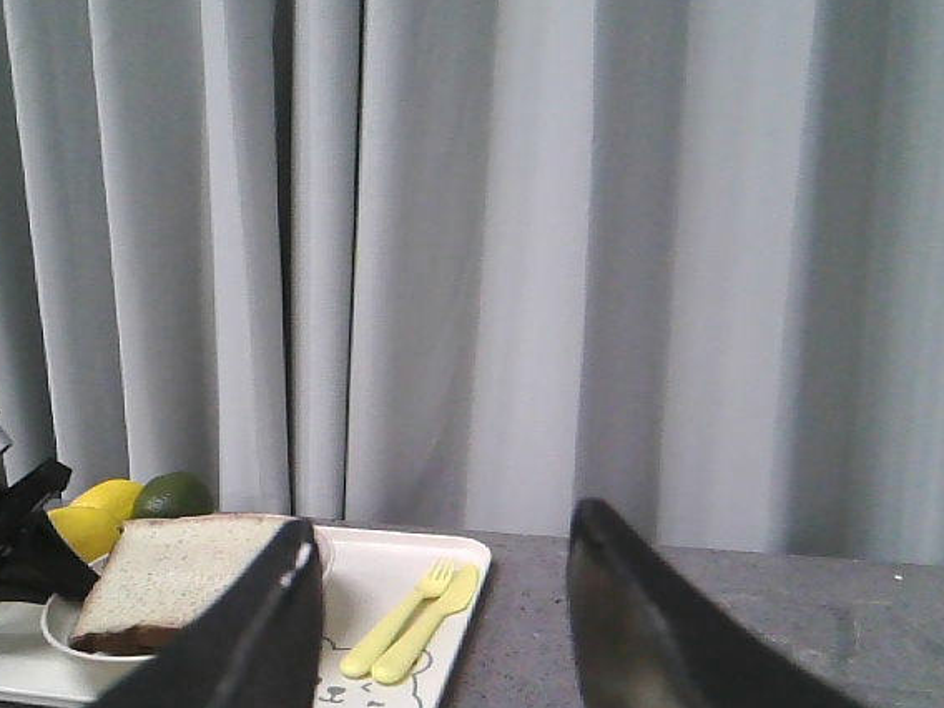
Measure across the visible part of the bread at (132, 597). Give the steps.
Actual size: about 13.9 cm
Edges: (81, 649), (216, 514)
Apparent size = sqrt((216 - 81)^2 + (649 - 514)^2) = 191 px
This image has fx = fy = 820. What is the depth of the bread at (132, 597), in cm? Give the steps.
Depth = focal length * actual size / apparent size = 820 * 13.9 / 191 = 59.7 cm
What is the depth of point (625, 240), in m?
0.72
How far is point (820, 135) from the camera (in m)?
0.66
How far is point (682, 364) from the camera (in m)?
0.75
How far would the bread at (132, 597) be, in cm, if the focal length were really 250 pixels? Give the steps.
Depth = focal length * actual size / apparent size = 250 * 13.9 / 191 = 18.2 cm
